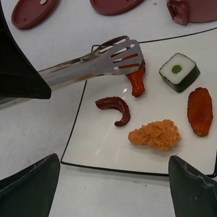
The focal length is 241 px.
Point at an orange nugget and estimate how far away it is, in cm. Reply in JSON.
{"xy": [155, 135], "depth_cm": 28.6}
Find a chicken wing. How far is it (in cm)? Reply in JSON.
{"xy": [200, 110], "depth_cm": 29.6}
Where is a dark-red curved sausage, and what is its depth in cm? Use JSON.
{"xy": [125, 109], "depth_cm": 34.9}
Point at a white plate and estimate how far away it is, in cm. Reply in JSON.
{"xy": [105, 149], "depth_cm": 34.2}
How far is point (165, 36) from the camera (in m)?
0.398
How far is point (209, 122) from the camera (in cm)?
28.9
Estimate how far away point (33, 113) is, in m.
0.445
